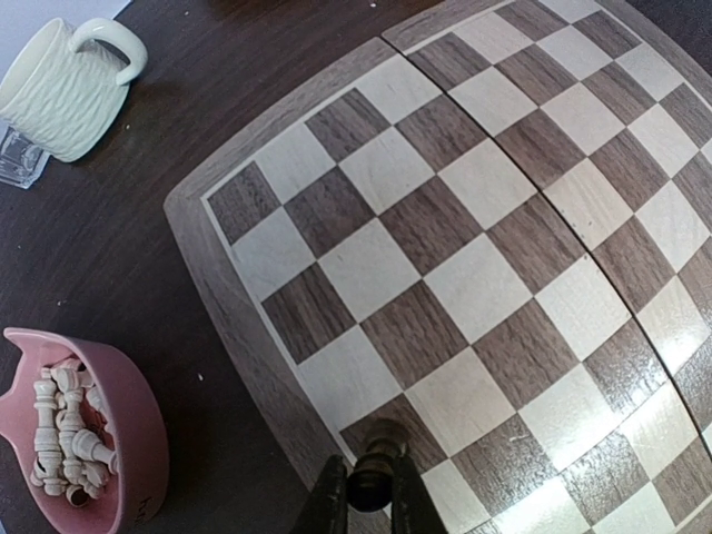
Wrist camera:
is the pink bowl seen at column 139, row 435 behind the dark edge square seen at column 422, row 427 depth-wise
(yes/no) Yes.
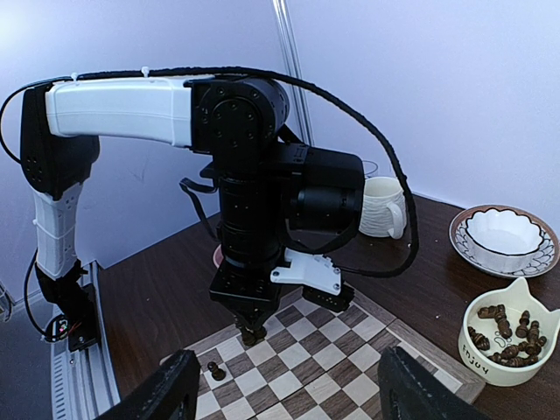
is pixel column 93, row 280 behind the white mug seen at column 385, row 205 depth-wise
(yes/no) Yes.
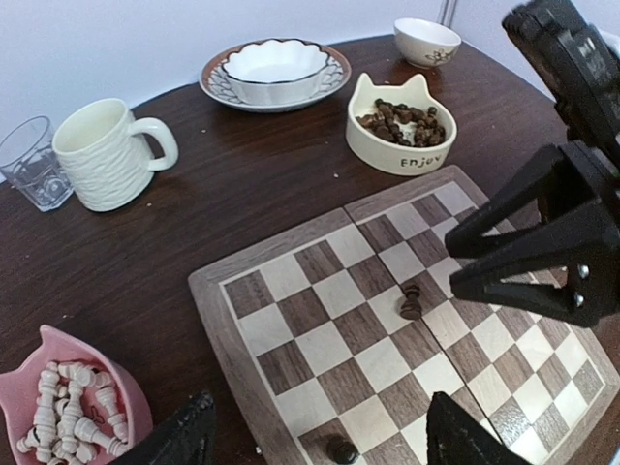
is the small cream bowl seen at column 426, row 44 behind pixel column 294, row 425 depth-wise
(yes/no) Yes.
